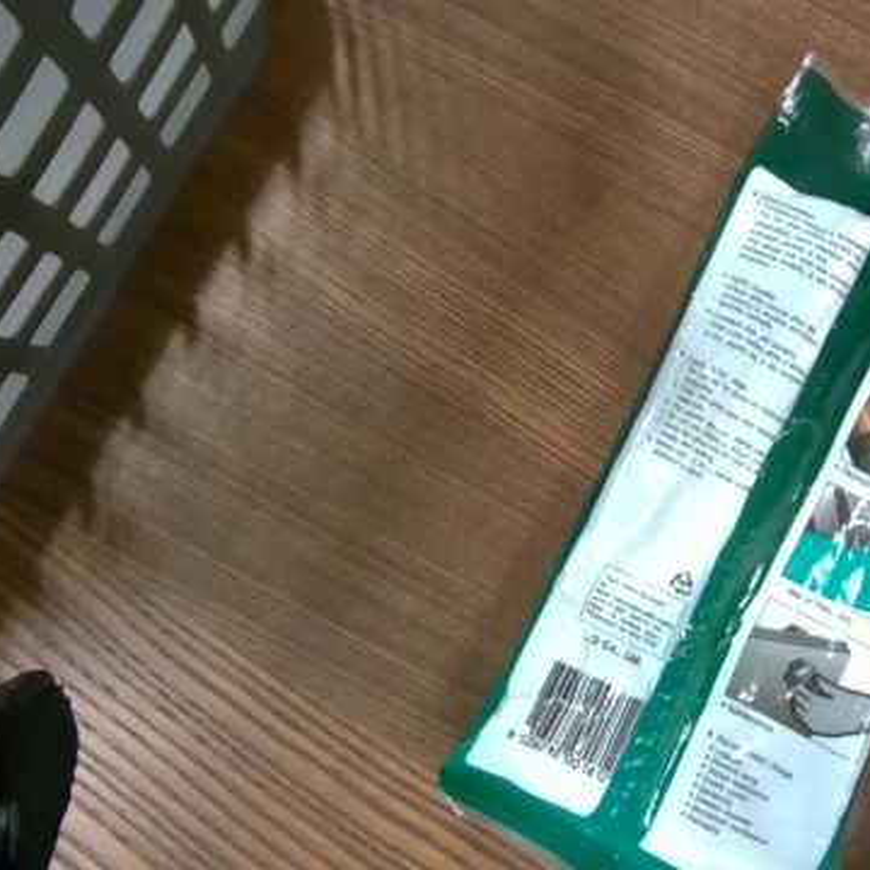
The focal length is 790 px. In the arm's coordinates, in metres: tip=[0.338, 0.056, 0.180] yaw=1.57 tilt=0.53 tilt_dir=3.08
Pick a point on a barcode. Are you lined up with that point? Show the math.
Barcode: at (581, 711)
Where the gripper would land: (466, 569)
Error right in the image ≈ 0.040 m
Error up in the image ≈ -0.047 m
Image right, in the arm's axes = (cos(yaw), sin(yaw)) = (cos(1.57), sin(1.57)) = (0.001, 1.000)
Image up, in the arm's axes = (-sin(yaw), cos(yaw)) = (-1.000, 0.001)
Move = error right · image right + error up · image up = 0.040 · (0.001, 1.000) + (-0.047) · (-1.000, 0.001) = (0.047, 0.040) m
Target = tip + move = (0.338, 0.056) + (0.047, 0.040) = (0.385, 0.096) m
Length of the move = √(0.047² + 0.040²) = 0.062 m
Lined up (within 0.02 m)? 0.062 ≥ 0.02, so no
